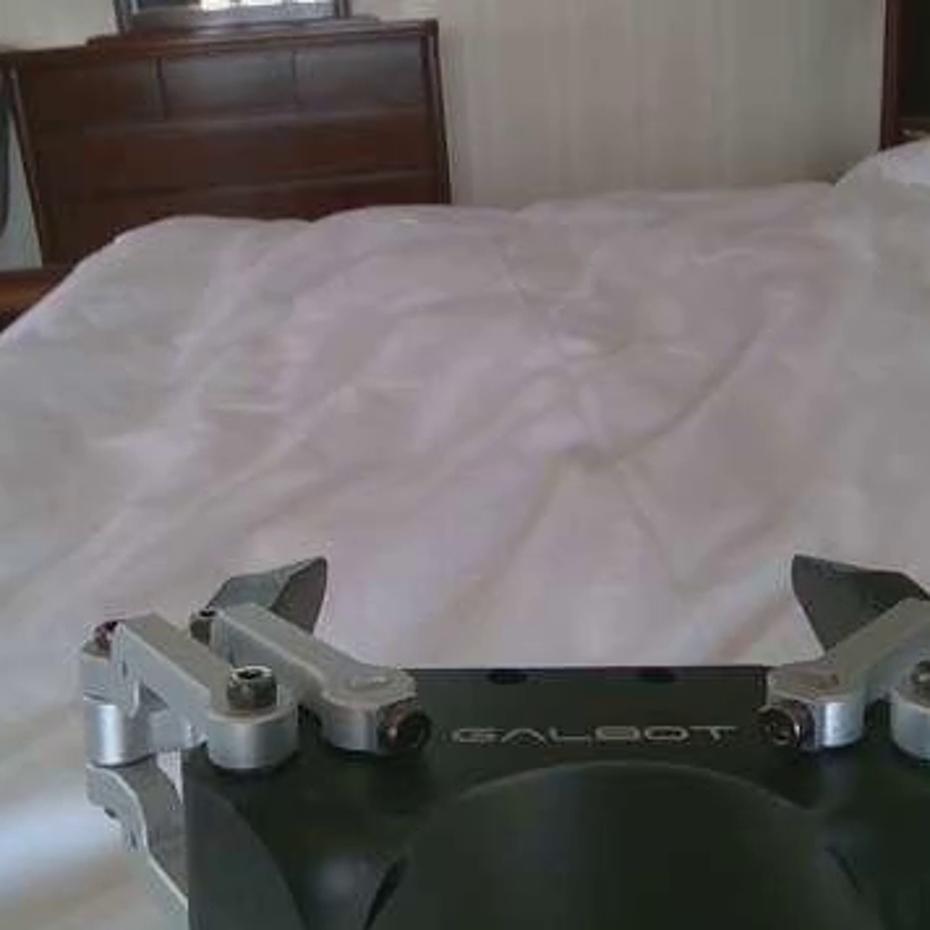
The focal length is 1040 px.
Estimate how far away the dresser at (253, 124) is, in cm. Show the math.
Real size ~ 114.0 cm
Edge pixels: (25, 160), (440, 95)
Apparent size = sqrt((440 - 25)**2 + (160 - 95)**2) = 420 px
Depth = focal length * real size / apparent size = 1040 * 114.0 / 420 = 282.3 cm
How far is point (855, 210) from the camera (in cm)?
126.3
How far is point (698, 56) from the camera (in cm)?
346.4
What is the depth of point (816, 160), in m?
3.636
